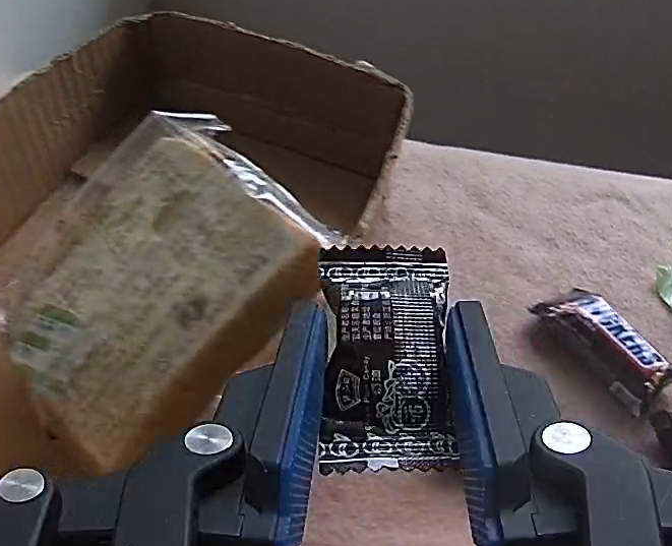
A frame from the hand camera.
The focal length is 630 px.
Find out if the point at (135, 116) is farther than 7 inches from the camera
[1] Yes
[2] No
1

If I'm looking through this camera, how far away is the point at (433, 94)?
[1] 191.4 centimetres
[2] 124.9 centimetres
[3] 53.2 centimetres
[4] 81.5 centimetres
4

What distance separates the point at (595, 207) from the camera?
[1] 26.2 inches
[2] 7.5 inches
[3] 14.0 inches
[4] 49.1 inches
3

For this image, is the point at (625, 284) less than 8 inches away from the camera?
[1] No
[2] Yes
1

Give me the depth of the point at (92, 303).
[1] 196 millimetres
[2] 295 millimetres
1

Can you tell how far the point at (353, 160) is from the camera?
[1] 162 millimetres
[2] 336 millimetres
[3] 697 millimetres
2

